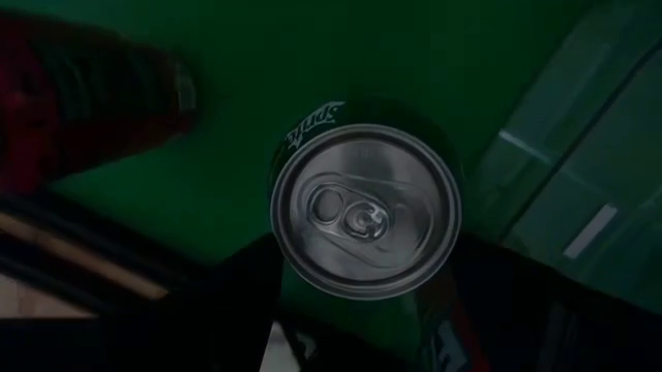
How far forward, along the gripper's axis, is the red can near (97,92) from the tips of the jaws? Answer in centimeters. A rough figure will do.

roughly 4 cm

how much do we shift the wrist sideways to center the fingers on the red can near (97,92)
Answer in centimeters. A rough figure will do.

left 10 cm

